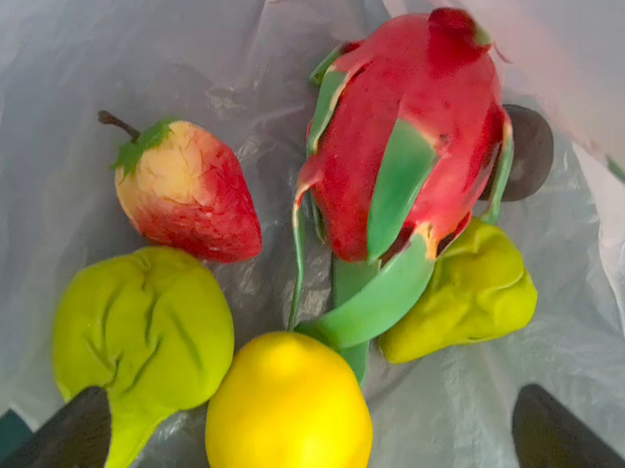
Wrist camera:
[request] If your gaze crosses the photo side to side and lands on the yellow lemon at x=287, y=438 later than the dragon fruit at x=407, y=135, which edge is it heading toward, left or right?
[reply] left
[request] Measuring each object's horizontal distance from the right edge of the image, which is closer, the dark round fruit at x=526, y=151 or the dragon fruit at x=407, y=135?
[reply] the dark round fruit
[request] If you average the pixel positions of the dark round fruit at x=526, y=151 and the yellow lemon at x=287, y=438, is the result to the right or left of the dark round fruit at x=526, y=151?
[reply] left
